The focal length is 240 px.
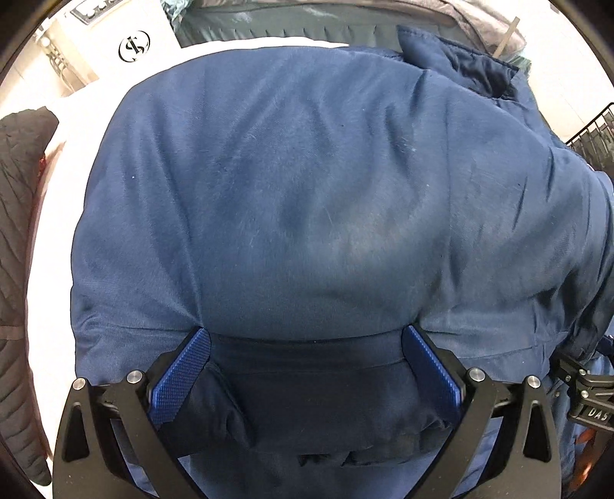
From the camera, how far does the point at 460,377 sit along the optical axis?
0.063 m

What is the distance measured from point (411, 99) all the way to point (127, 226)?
195 millimetres

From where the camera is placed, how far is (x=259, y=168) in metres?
0.112

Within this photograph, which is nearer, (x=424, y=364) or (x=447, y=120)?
(x=424, y=364)

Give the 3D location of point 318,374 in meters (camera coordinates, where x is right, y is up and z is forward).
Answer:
(0.006, -0.056, 0.102)

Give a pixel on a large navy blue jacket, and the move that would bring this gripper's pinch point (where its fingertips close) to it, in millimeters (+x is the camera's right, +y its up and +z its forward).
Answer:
(307, 199), offset (1, 61, -23)

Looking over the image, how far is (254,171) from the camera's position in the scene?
0.367 feet

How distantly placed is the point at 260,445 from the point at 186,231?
11.8cm

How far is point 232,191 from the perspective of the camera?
4.38 inches

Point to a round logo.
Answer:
(134, 43)

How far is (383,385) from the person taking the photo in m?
0.100

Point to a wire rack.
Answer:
(595, 134)

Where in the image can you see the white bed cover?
(57, 215)

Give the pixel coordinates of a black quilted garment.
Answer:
(19, 269)

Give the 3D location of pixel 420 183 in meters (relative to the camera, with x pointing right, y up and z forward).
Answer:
(0.060, 0.039, 0.108)

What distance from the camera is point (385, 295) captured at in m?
0.103

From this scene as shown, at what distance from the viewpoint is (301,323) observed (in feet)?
0.336

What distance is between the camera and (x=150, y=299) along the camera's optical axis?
0.340ft

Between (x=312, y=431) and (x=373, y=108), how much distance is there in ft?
0.595

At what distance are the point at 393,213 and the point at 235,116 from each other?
0.104 m

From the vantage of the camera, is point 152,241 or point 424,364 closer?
point 424,364
